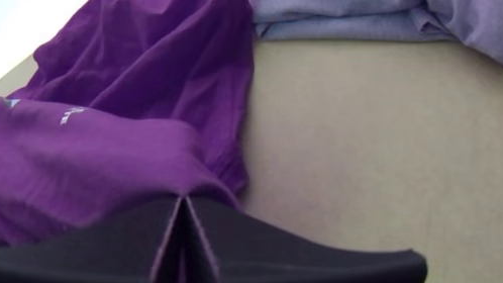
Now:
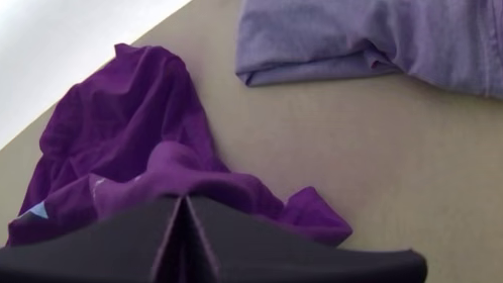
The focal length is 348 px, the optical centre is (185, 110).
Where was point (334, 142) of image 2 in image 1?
[371, 118]
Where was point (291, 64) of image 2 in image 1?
[319, 17]
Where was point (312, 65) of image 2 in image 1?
[346, 20]
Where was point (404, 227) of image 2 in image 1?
[452, 236]
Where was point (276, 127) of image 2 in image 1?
[296, 94]
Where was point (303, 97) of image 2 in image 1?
[332, 59]
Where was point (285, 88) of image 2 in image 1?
[309, 46]
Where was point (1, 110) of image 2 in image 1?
out of view
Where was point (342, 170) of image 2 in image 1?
[380, 155]
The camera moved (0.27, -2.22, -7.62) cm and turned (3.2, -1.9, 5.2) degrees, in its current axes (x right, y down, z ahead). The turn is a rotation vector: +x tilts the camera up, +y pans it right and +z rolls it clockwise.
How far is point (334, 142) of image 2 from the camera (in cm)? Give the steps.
In image 1: (371, 118)
Lens distortion: too large to triangulate
Estimated depth ≈ 28.0 cm
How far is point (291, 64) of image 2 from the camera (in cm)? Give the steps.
In image 1: (319, 17)
Lens distortion: too large to triangulate
Estimated depth ≈ 31.9 cm
